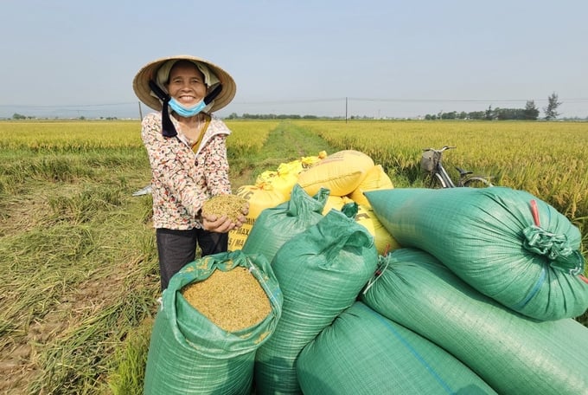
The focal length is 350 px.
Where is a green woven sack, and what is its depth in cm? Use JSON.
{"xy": [493, 244], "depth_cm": 121.2}
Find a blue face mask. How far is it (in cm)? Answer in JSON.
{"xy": [185, 110], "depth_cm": 156.0}
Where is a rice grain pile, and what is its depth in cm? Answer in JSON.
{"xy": [229, 299], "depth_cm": 115.4}
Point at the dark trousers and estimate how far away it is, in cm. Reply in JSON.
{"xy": [185, 249], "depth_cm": 178.5}
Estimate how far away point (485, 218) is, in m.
1.243
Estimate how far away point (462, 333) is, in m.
1.282
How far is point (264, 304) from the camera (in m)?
1.161
